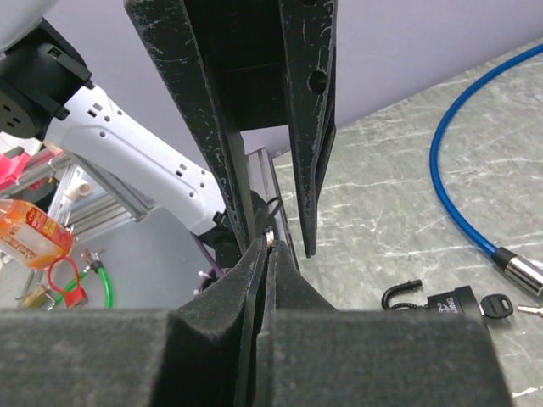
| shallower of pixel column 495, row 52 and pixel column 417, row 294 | pixel column 417, row 294 |
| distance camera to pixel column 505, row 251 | 15.7 inches |
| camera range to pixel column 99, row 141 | 14.8 inches |
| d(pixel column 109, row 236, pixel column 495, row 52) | 33.7 inches |
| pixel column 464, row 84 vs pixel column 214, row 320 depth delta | 22.4 inches |
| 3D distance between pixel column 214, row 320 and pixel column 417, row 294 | 16.3 inches |
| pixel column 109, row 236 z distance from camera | 31.0 inches |
